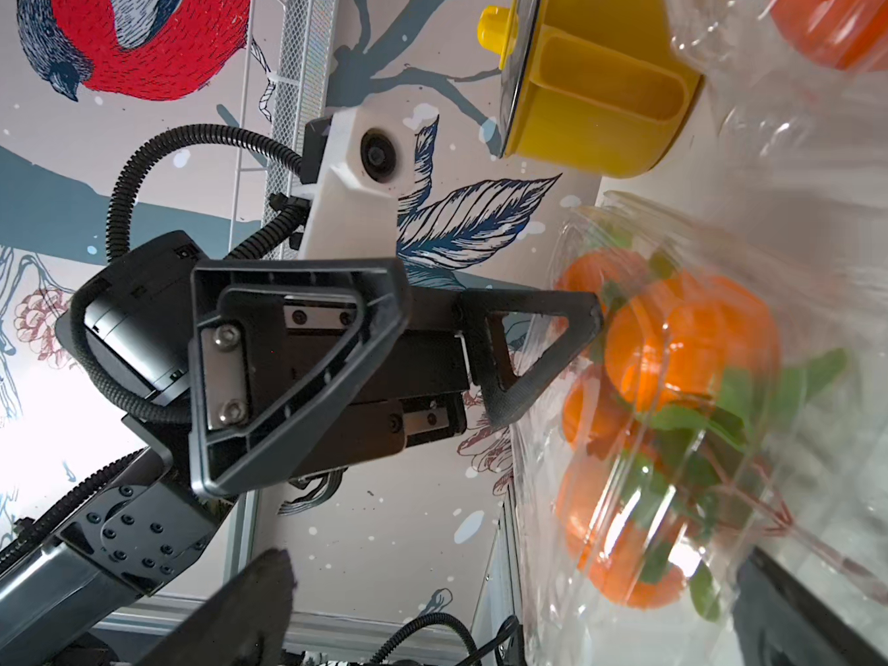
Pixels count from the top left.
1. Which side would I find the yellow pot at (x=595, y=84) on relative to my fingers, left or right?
Right
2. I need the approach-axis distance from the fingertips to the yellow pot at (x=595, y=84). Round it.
0.23 metres
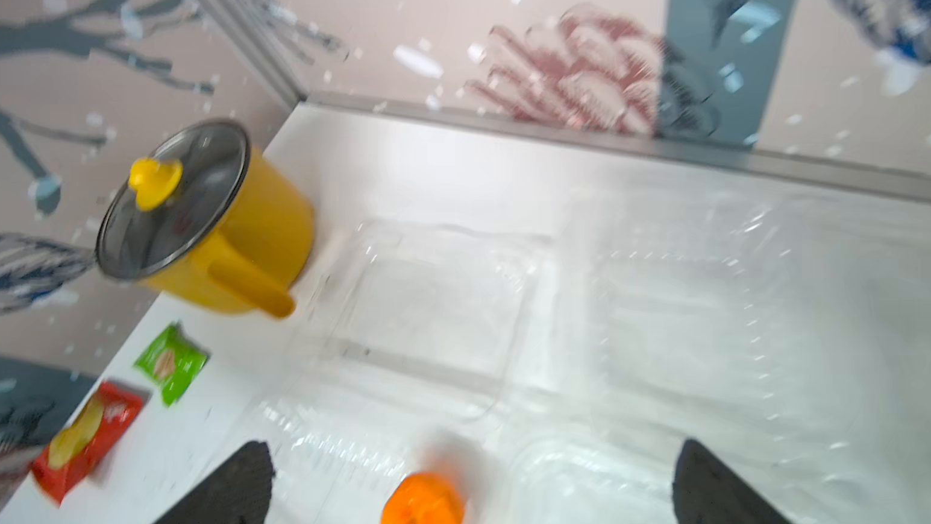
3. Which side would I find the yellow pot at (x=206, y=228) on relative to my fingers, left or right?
Left
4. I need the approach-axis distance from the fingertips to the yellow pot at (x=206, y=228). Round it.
0.25 metres
